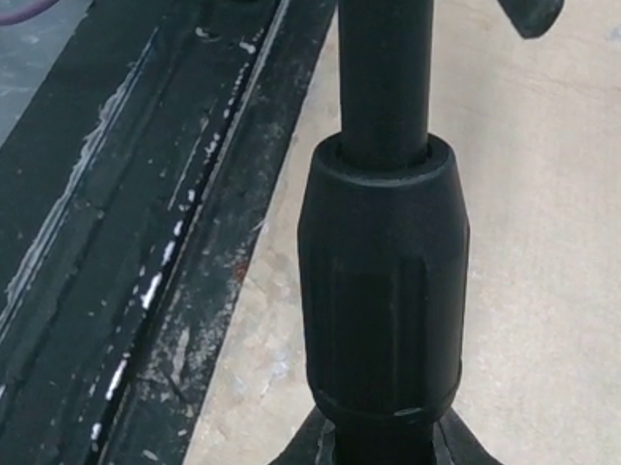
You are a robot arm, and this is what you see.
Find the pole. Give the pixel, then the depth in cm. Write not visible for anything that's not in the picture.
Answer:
x=381, y=276, 8.8 cm
